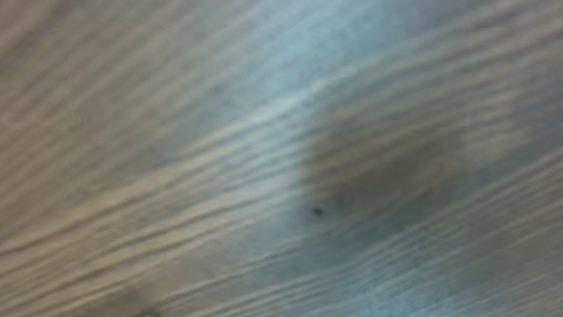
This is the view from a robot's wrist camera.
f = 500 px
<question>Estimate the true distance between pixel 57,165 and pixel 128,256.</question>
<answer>65 millimetres</answer>
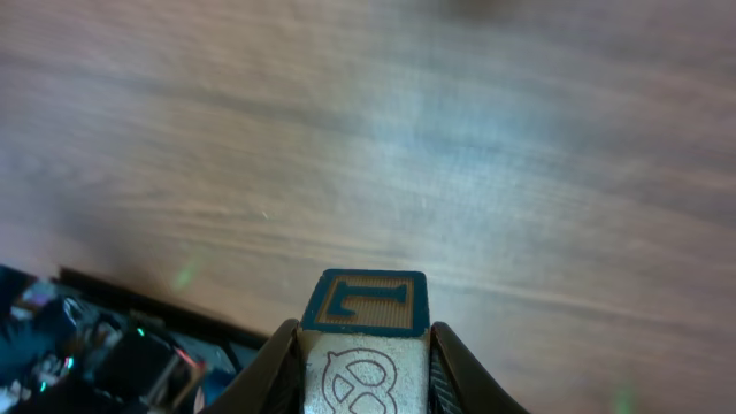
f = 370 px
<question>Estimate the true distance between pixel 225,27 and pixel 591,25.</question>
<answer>146 millimetres</answer>
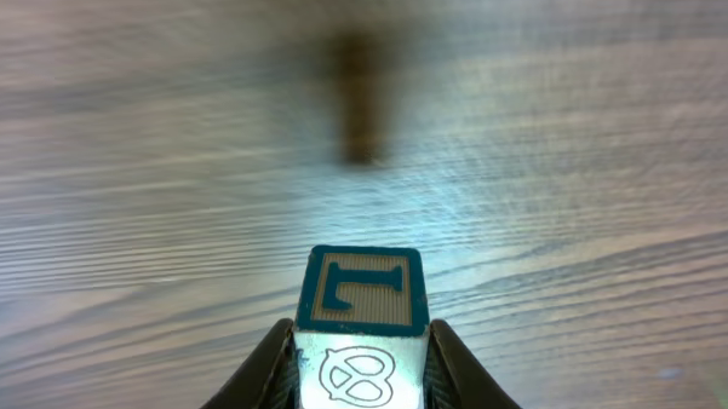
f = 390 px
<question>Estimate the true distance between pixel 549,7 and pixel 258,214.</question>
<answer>120 millimetres</answer>
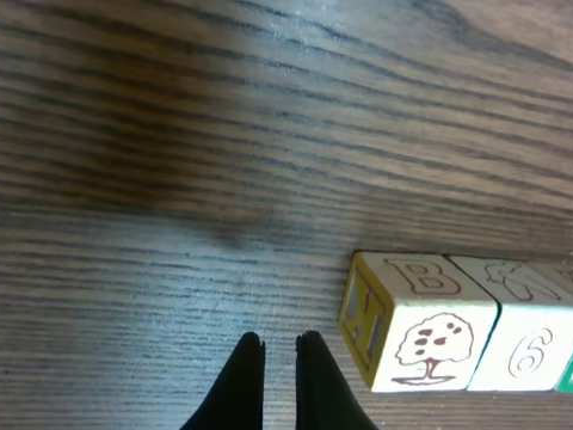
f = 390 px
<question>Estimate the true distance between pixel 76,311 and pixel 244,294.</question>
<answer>50 millimetres</answer>
